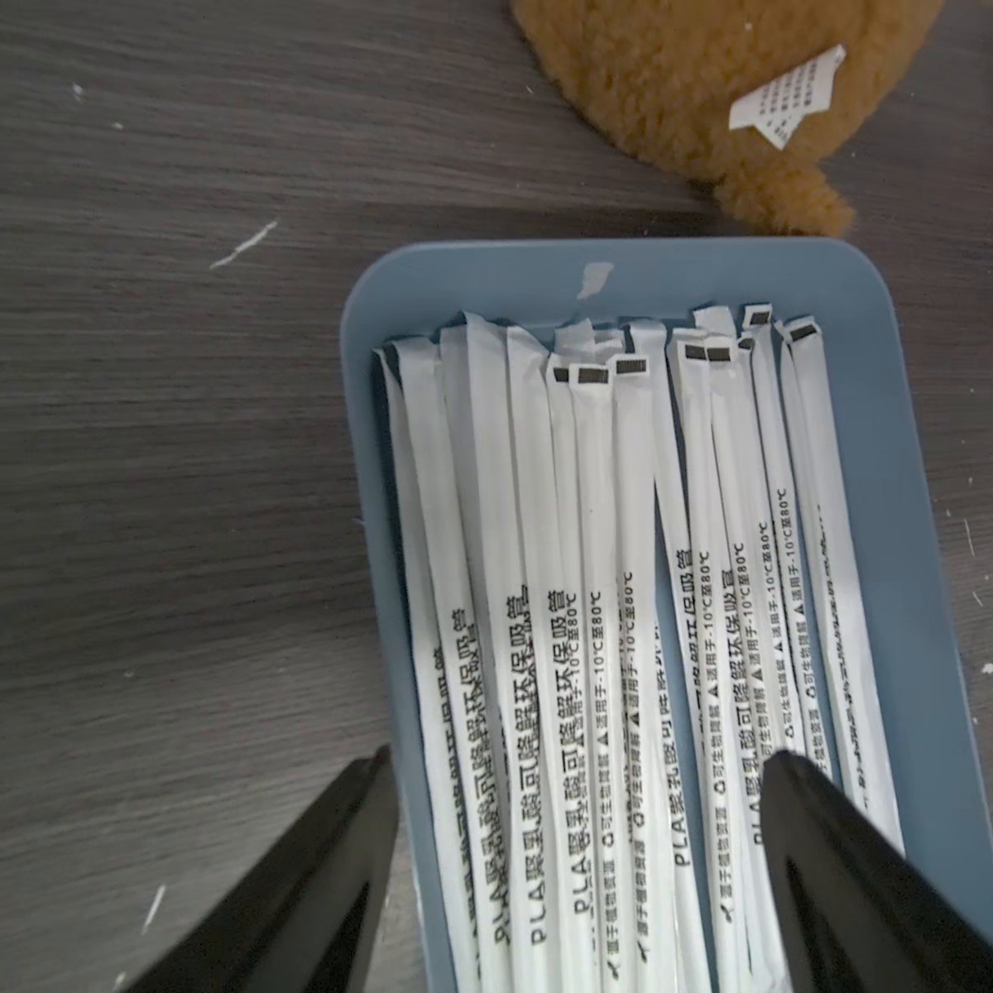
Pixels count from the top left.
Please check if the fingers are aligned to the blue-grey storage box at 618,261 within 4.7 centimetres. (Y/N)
N
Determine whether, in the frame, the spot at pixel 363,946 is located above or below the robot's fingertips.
In the frame, the spot at pixel 363,946 is below the robot's fingertips.
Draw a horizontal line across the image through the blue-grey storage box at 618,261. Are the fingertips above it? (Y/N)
N.
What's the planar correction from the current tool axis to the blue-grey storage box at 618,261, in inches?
It's 0.6 inches right and 2.6 inches up in the gripper's frame.
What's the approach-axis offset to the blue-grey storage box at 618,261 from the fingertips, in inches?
Looks like 4.8 inches.
